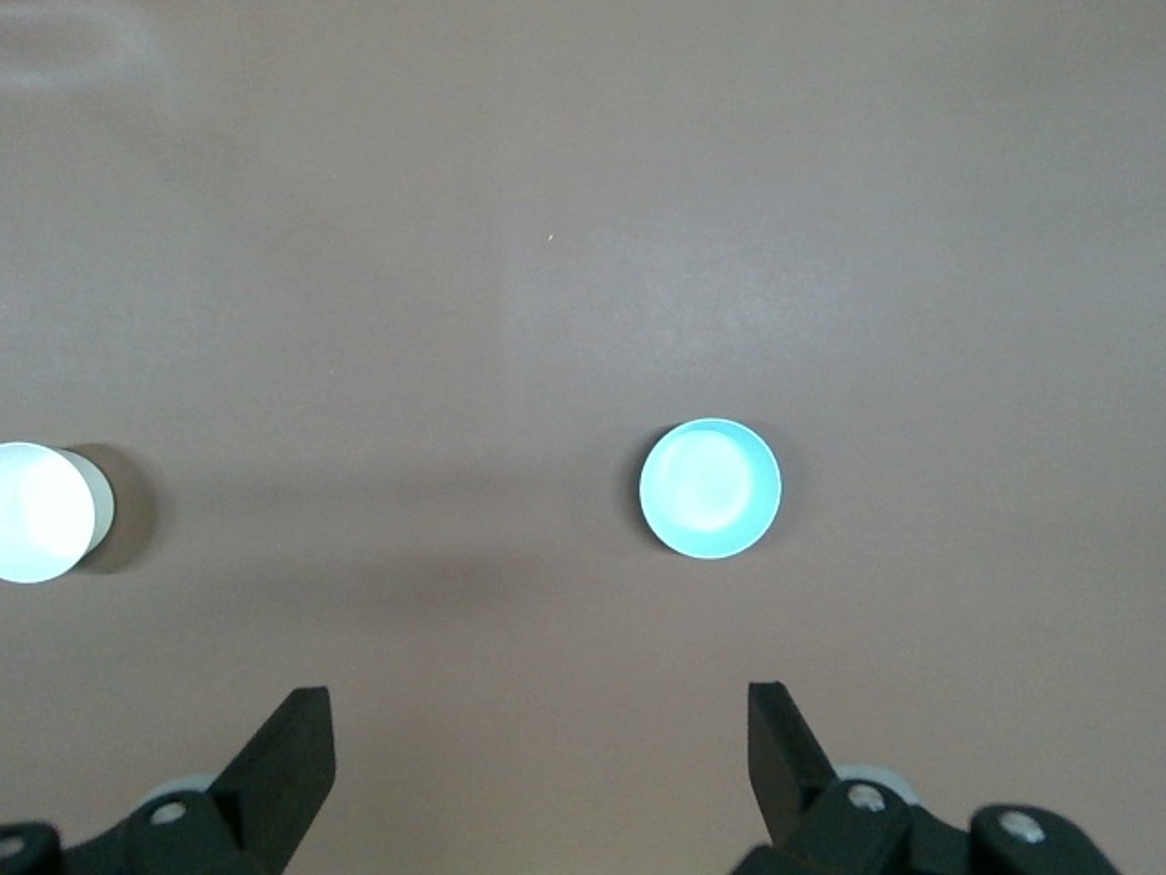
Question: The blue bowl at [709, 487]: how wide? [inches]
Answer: Something like 4.9 inches.

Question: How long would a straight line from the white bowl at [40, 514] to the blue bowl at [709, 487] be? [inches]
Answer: They're about 23.0 inches apart.

